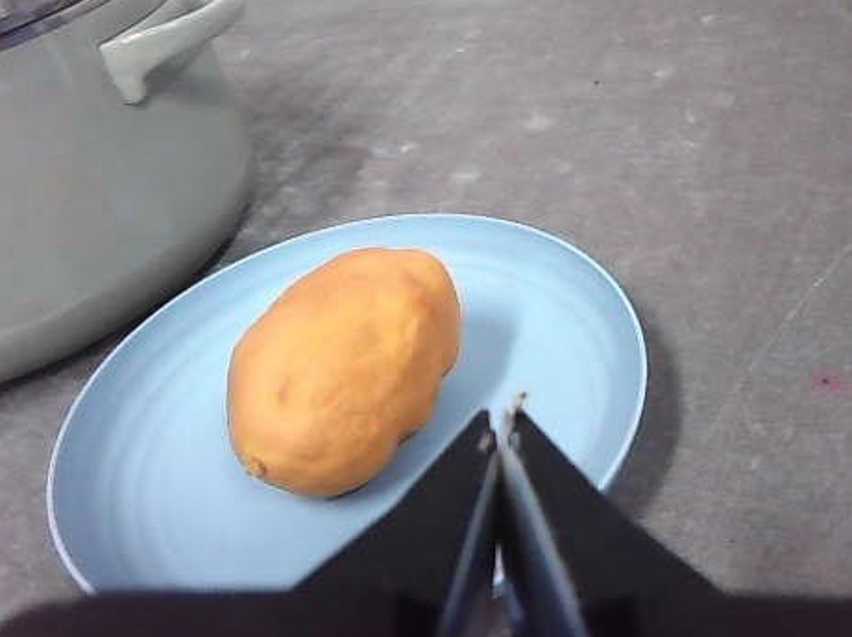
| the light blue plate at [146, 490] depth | 28.1cm |
